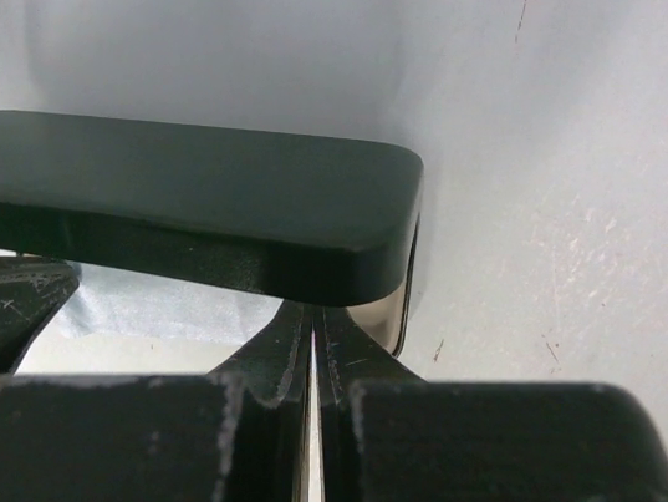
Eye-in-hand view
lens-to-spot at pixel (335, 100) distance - 6.4 inches
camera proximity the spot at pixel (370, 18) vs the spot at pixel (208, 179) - the spot at pixel (208, 179)
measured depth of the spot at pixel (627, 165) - 5.9 inches
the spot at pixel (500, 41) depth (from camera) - 5.7 inches
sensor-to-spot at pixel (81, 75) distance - 7.2 inches
